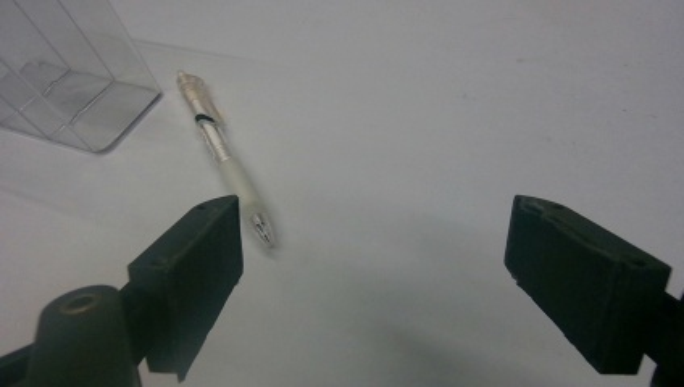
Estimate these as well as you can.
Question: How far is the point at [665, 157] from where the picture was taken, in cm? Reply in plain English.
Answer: I'd say 17.9 cm.

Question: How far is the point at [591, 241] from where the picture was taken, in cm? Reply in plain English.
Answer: I'd say 7.1 cm.

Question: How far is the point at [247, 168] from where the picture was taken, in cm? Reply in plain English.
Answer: I'd say 19.1 cm.

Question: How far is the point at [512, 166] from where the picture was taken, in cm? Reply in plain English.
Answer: I'd say 18.1 cm.

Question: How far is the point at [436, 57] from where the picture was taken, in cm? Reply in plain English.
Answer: I'd say 23.8 cm.

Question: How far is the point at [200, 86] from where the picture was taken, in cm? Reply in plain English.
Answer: I'd say 23.3 cm.

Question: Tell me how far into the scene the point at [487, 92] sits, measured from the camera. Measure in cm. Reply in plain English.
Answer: I'd estimate 21.5 cm.

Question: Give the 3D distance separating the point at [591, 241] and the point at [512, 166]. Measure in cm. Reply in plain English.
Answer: That's roughly 11.9 cm.

